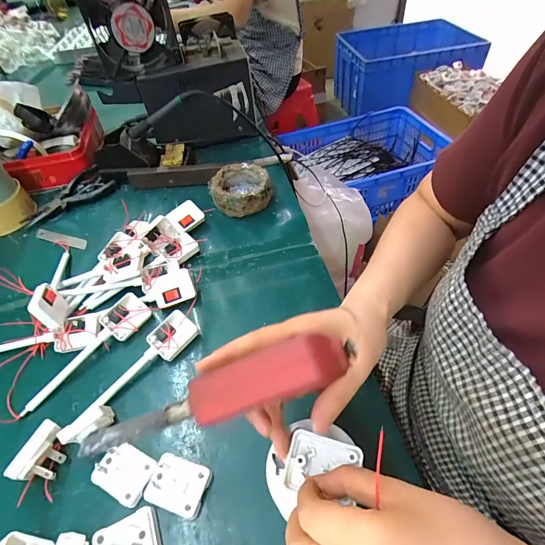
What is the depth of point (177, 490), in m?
0.283
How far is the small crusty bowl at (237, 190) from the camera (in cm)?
52.9
